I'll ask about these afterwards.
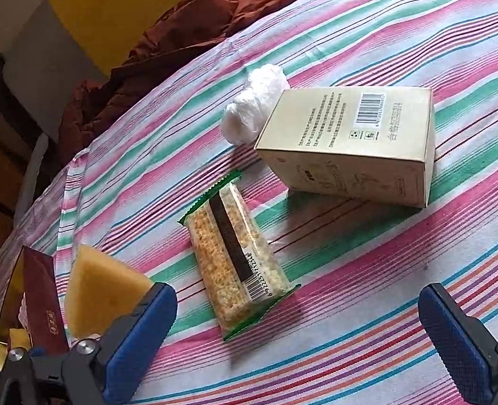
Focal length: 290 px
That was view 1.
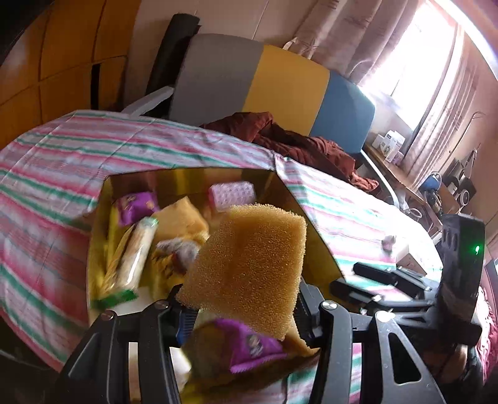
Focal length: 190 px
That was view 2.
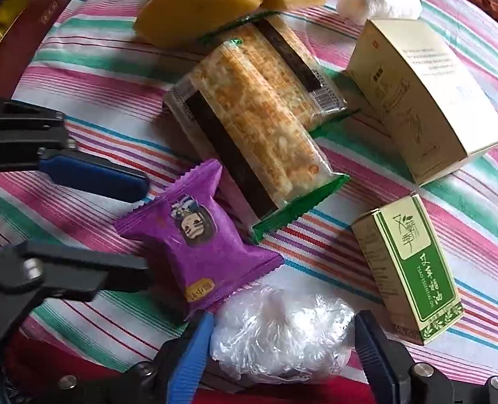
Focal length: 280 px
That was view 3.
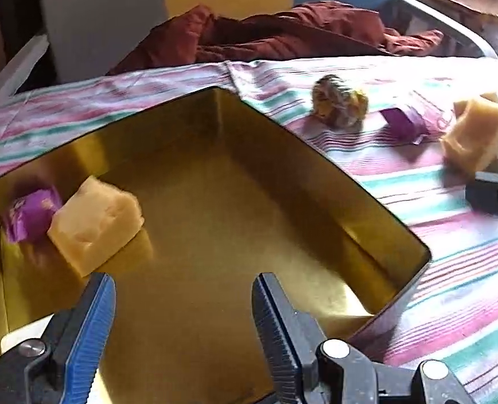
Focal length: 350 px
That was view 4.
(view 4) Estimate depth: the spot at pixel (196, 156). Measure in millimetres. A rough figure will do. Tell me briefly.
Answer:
The camera is 352 millimeters from the spot at pixel (196, 156).
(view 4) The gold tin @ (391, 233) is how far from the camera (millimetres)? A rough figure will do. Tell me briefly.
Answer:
223 millimeters, roughly.
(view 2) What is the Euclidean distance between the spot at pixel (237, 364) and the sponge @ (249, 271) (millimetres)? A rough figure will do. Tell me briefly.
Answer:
I get 126 millimeters.
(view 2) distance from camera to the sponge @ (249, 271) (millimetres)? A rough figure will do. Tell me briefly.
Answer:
The depth is 73 millimeters.
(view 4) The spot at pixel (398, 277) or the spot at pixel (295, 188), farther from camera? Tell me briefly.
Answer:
The spot at pixel (295, 188), by depth.
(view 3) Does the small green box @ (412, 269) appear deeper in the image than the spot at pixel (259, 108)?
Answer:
no
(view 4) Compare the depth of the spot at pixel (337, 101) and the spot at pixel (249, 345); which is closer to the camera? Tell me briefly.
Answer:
The spot at pixel (249, 345), it seems.
